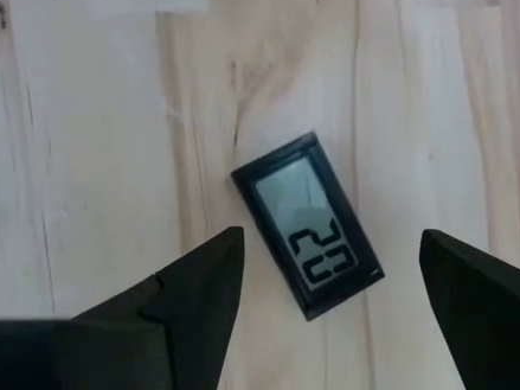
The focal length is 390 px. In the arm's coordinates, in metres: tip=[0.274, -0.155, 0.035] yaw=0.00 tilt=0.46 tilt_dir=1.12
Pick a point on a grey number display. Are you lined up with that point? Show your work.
Grey number display: pixel (306, 227)
Where the gripper would land: (305, 232)
Offset right in the image ~ 0.001 m
Offset up in the image ~ 0.002 m
Image right, in the arm's axes = (cos(yaw), sin(yaw)) = (cos(0.00), sin(0.00)) = (1.000, 0.000)
Image up, in the arm's axes = (-sin(yaw), cos(yaw)) = (0.000, 1.000)
Move = offset right * image right + offset up * image up = 0.001 * (1.000, 0.000) + 0.002 * (0.000, 1.000) = (0.001, 0.002) m
Target = tip + move = (0.274, -0.155) + (0.001, 0.002) = (0.275, -0.153) m
Length of the move = sqrt(0.001**2 + 0.002**2) = 0.002 m
Lined up (within 0.02 m)? 0.002 < 0.02, so yes
